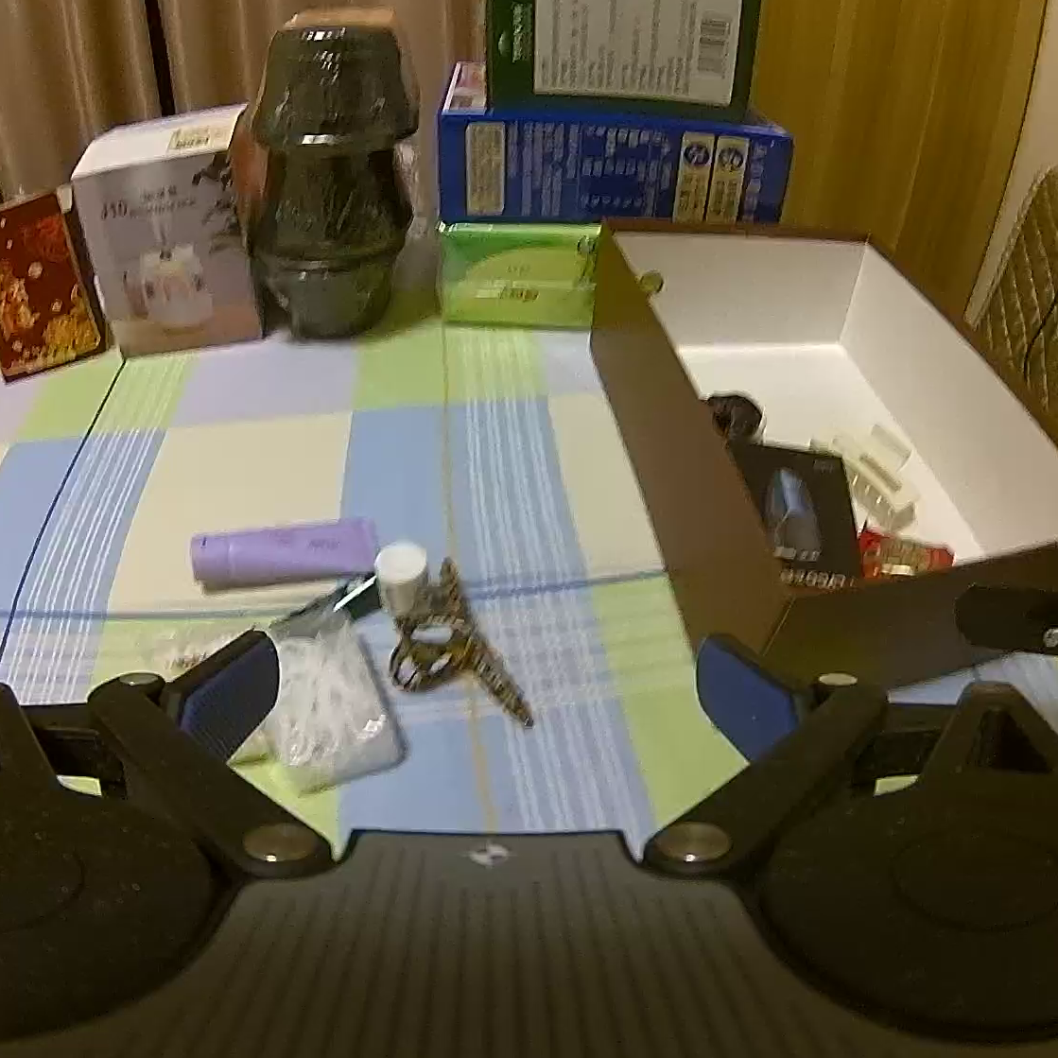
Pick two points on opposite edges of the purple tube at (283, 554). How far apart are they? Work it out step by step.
Physical size ≈ 3.3 cm
Opposite edges: (281, 527), (287, 584)
Apparent size = sqrt((287 - 281)^2 + (584 - 527)^2) = 57 px
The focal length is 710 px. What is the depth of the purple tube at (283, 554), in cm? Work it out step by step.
Distance from the camera = focal length * physical size / apparent size = 710 * 3.3 / 57 = 41.1 cm
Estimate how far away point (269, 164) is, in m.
0.498
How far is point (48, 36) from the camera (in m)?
1.037
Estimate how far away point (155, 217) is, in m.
0.483
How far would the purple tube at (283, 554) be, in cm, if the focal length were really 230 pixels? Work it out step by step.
Distance from the camera = focal length * physical size / apparent size = 230 * 3.3 / 57 = 13.3 cm
